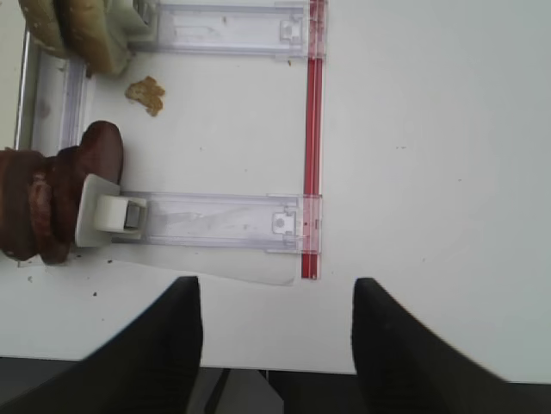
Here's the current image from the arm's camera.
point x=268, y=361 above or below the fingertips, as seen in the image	below
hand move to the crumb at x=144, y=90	left by 8.9 cm / up by 3.4 cm / forward by 19.4 cm
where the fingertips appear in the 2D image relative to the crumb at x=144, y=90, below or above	below
